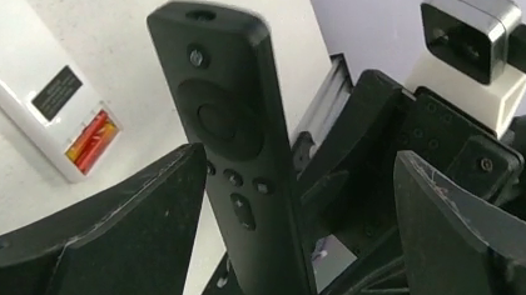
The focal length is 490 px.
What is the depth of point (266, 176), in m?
0.162
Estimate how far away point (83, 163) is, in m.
0.322
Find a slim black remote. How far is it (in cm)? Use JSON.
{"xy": [212, 46], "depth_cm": 13.2}
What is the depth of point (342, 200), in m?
0.265
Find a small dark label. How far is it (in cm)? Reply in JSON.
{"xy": [64, 84], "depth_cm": 31.2}
